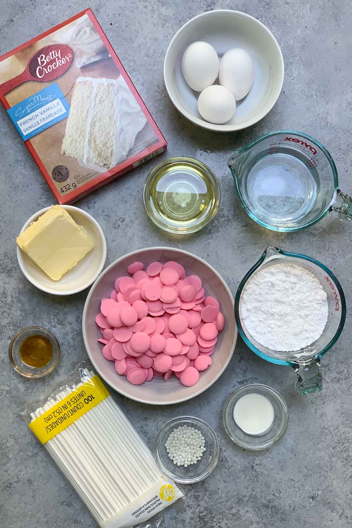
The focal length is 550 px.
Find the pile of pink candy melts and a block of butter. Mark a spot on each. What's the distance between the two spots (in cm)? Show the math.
Pile of pink candy melts: at (159, 324), depth ≈ 62.5 cm
Block of butter: at (55, 242), depth ≈ 62.1 cm
Difference across the image ≈ 15.0 cm
Depth difference = 62.5 − 62.1 = 0.4 cm
Total distance = √(difference across the image² + depth difference²) = √(15.0² + 0.4²) = 15.0 cm
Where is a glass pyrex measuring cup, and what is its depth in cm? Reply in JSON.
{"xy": [316, 348], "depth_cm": 61.2}
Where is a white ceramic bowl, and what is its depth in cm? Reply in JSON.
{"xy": [159, 384], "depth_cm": 63.7}
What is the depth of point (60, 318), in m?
0.656
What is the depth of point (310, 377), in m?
0.590
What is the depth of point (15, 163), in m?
0.655
